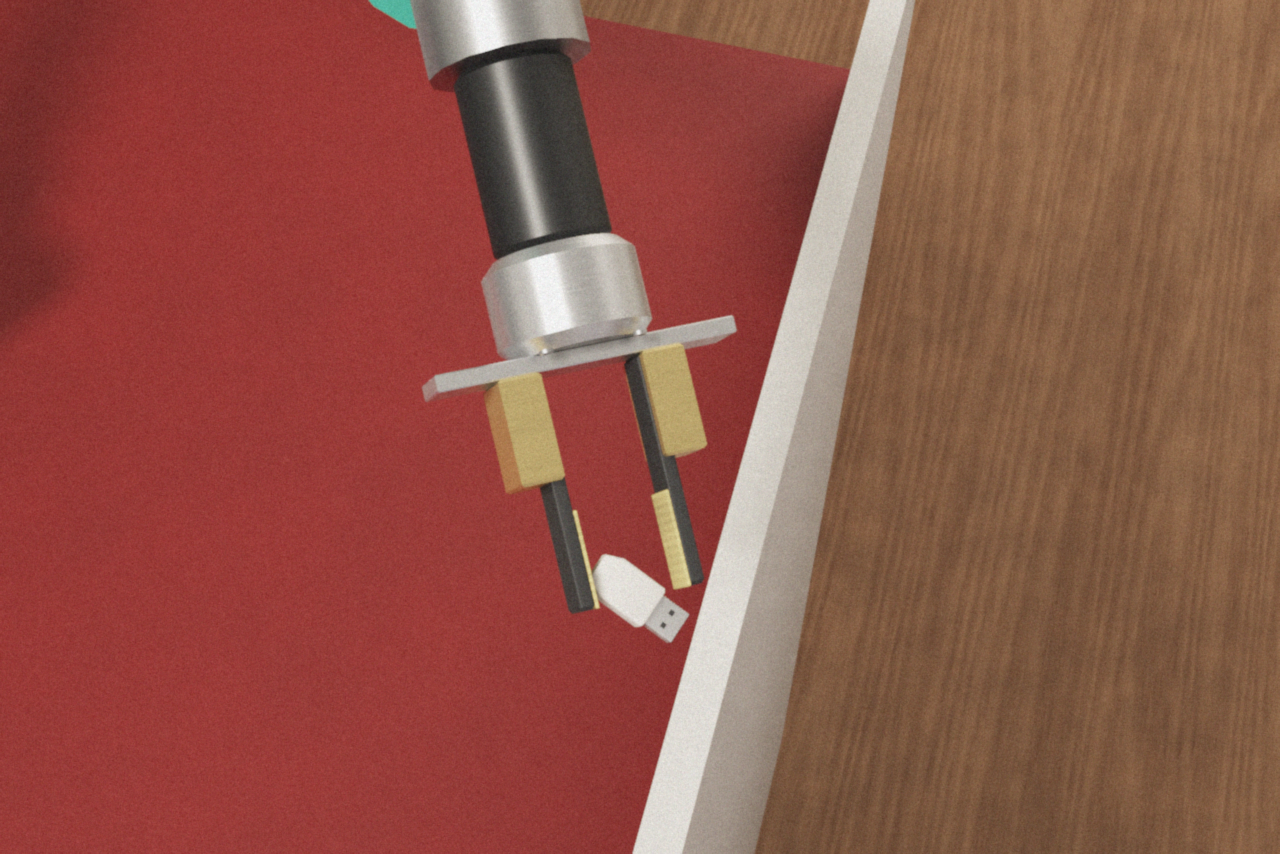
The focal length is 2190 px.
Estimate the distance from the camera to the plug near [636, 597]. Roughly is fine.
Measured from the camera, the plug near [636, 597] is 76 centimeters away.

How far back from the lens is point [575, 85]? Roughly is fine.
From where the picture was taken, point [575, 85] is about 77 centimeters away.

what is the distance from camera to point [478, 240] minus the distance to point [538, 243]
Roughly is fine.
The depth offset of point [478, 240] relative to point [538, 243] is 58 centimeters.

At what distance from the camera does point [615, 571] appear? Roughly is fine.
Along the camera's viewing axis, point [615, 571] is 76 centimeters out.

Which one's nearer, point [668, 577] or point [501, 111]?
In the comparison between point [668, 577] and point [501, 111], the closer to the camera is point [501, 111].

Given 70 centimeters, is point [153, 418] nearer the camera than that? Yes or no?
No

